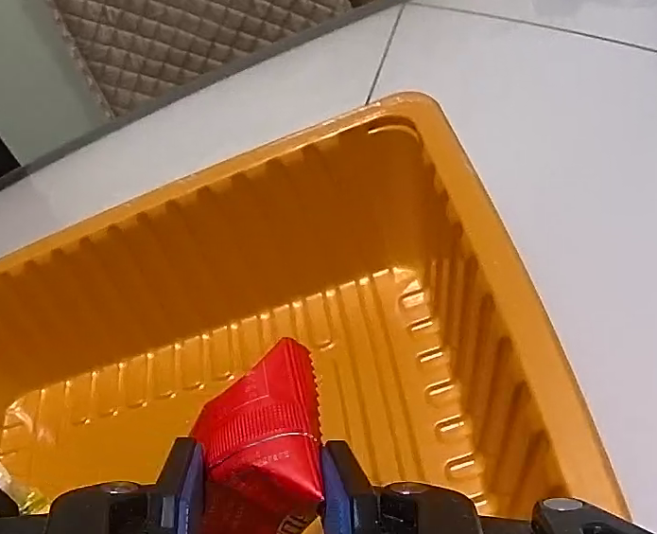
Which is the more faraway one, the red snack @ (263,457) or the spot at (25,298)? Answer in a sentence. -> The farther one is the spot at (25,298).
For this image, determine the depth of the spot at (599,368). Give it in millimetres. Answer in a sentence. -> It's 248 millimetres away.
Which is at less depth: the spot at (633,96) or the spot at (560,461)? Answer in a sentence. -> The nearer one is the spot at (560,461).
